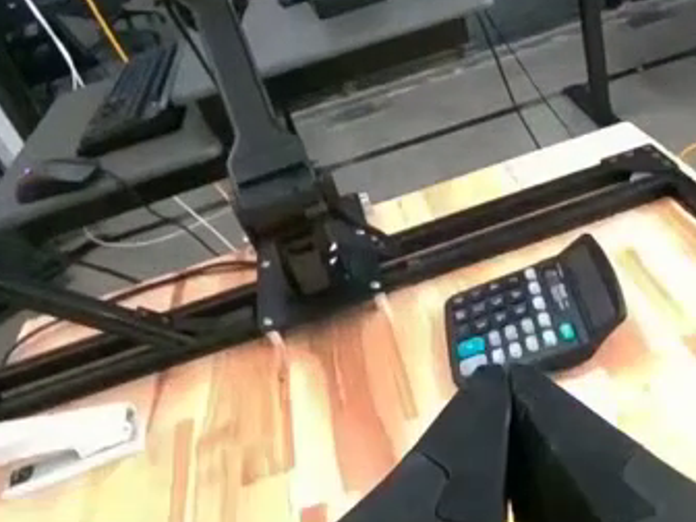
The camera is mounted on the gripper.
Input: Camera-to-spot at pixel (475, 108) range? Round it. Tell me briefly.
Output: Looks like 322 centimeters.
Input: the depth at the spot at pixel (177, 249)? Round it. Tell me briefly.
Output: Estimated at 254 centimeters.
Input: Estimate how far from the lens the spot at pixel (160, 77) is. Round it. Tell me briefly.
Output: Close to 125 centimeters.
